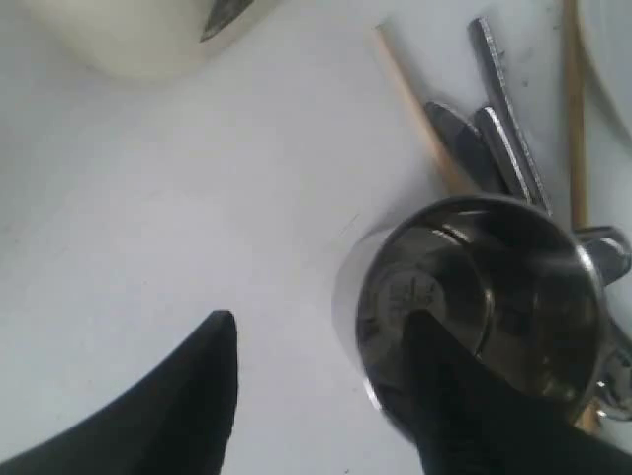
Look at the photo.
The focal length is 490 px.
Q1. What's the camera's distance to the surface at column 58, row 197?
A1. The estimated depth of the surface at column 58, row 197 from the camera is 221 mm.

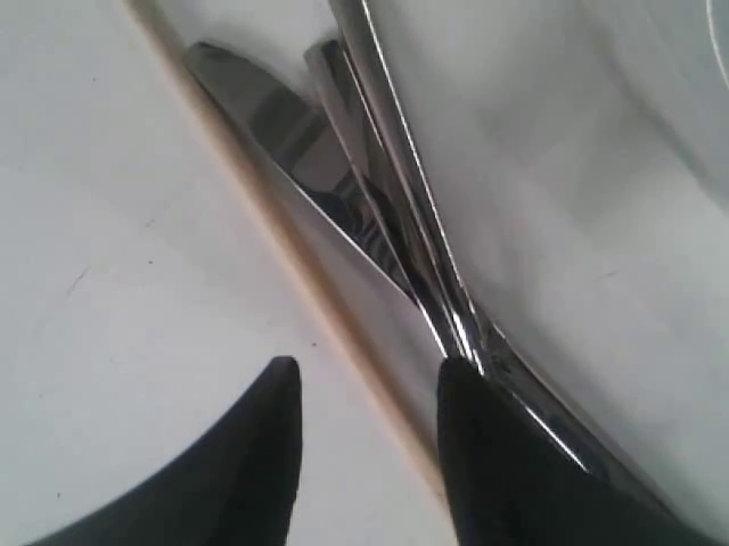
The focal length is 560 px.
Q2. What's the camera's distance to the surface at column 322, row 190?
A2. The estimated depth of the surface at column 322, row 190 from the camera is 142 mm.

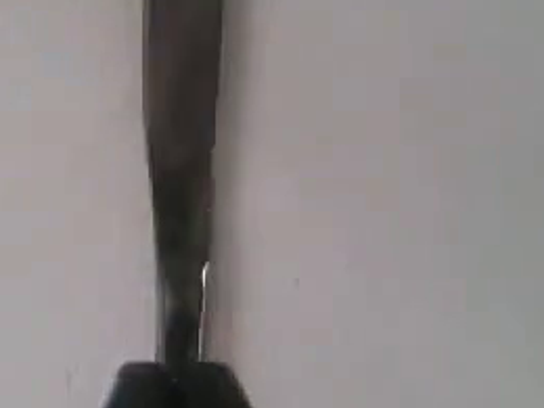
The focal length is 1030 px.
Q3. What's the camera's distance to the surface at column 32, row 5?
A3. The estimated depth of the surface at column 32, row 5 from the camera is 221 mm.

